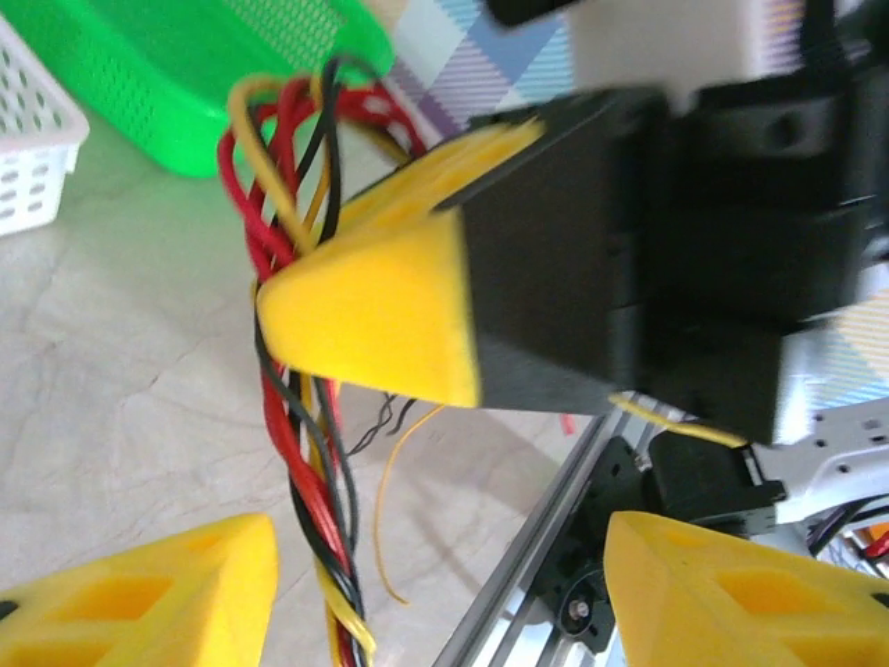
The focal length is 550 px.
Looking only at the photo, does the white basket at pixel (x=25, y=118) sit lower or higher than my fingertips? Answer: Higher
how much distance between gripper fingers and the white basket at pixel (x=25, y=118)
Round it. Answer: ~35 cm
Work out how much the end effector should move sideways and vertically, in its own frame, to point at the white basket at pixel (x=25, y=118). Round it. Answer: Left 23 cm, up 5 cm
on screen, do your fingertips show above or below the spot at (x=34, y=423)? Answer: Below
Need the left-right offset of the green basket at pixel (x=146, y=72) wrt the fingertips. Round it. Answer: Left 17 cm
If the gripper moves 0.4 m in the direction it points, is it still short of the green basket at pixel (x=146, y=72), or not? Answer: No
